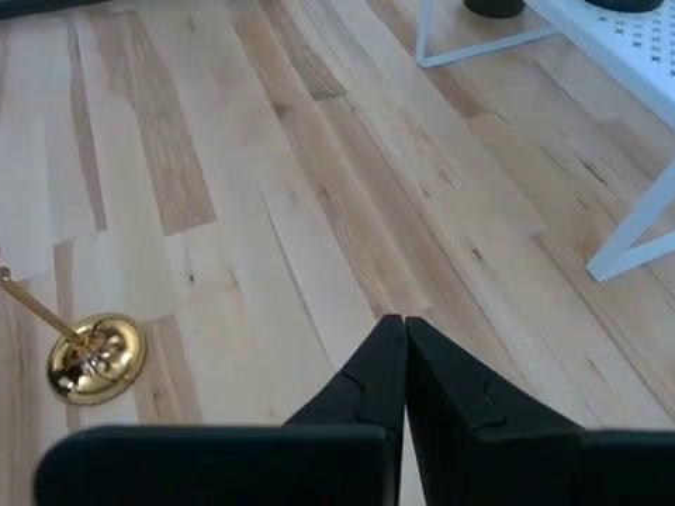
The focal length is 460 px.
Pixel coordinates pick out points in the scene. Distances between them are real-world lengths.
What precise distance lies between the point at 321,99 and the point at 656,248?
351 mm

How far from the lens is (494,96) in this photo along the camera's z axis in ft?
1.613

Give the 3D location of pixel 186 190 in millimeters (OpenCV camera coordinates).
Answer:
(-138, -57, 428)

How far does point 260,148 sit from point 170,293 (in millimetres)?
170

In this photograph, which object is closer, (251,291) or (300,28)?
(251,291)

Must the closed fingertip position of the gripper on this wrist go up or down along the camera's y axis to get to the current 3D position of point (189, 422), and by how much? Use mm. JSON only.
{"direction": "down", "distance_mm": 91}

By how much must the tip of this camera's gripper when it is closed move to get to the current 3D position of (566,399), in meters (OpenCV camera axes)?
(0.141, 0.082, 0.198)

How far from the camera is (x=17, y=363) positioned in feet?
1.113

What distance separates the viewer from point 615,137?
0.450 meters

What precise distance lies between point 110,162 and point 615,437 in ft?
1.608

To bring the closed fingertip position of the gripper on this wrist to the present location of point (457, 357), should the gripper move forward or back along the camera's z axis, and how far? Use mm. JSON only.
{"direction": "back", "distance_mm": 30}

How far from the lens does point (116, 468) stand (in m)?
0.035

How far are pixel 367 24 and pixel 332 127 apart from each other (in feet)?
0.636

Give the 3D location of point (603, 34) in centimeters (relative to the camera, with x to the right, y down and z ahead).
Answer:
(17.1, -14.0, 28.4)

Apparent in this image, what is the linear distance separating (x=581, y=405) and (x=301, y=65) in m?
0.443

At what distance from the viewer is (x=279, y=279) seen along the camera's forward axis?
1.219 feet

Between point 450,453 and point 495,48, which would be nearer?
point 450,453

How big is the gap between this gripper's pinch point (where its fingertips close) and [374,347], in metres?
0.027

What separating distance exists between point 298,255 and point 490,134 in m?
0.235

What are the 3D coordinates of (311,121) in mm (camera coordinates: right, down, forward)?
(-26, -135, 476)

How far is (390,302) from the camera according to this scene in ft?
1.153

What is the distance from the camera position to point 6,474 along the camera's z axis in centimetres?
29.6

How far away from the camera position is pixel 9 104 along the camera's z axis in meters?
0.502

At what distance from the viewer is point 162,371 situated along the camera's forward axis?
0.329 meters

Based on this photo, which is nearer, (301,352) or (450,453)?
(450,453)

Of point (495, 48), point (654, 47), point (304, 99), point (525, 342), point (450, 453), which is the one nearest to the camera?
point (450, 453)

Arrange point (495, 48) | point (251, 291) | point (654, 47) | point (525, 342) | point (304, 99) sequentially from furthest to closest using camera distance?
point (495, 48), point (304, 99), point (251, 291), point (525, 342), point (654, 47)
